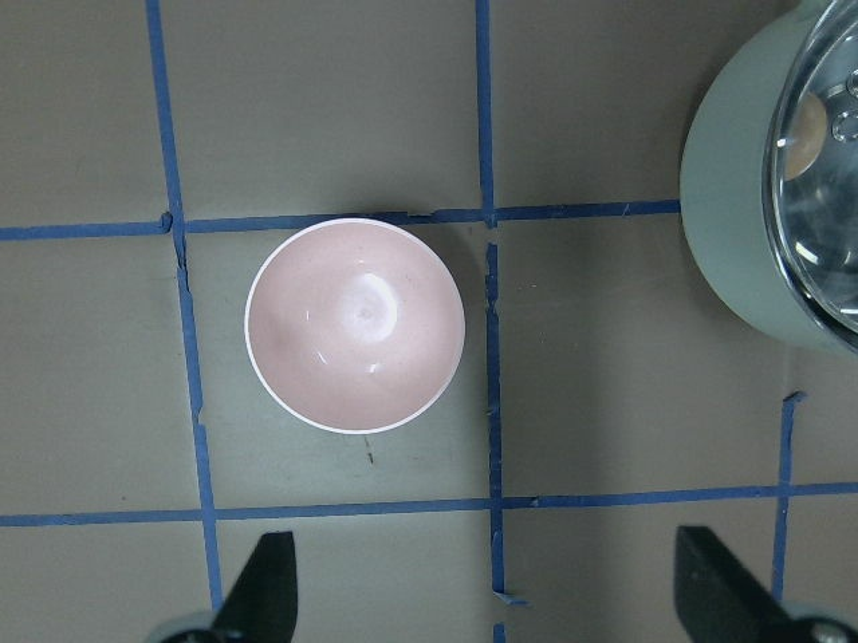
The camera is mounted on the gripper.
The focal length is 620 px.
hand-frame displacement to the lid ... 24.6 centimeters to the right, then 13.4 centimeters up, then 28.5 centimeters forward
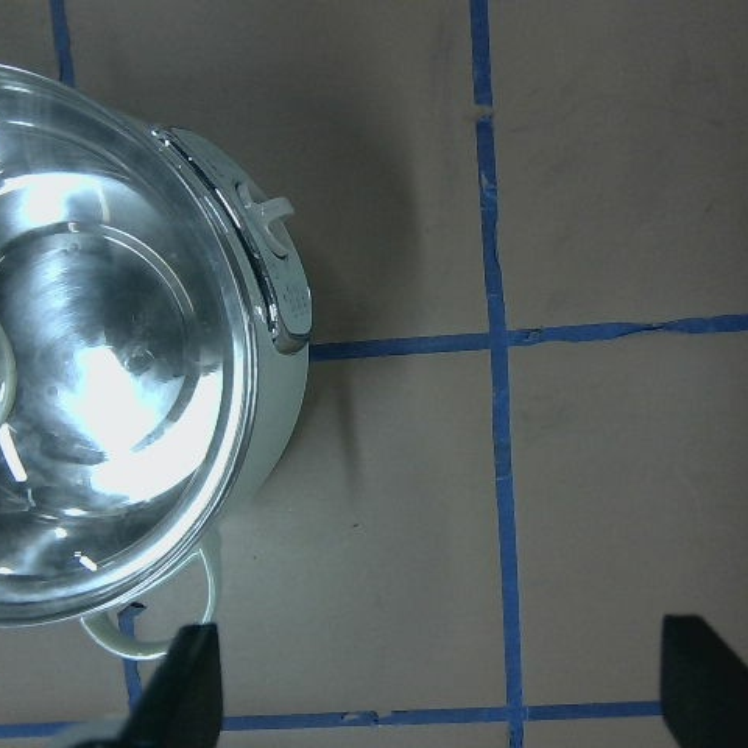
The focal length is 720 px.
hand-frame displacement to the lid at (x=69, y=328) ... 17.8 centimeters to the left, then 5.7 centimeters up, then 23.0 centimeters forward
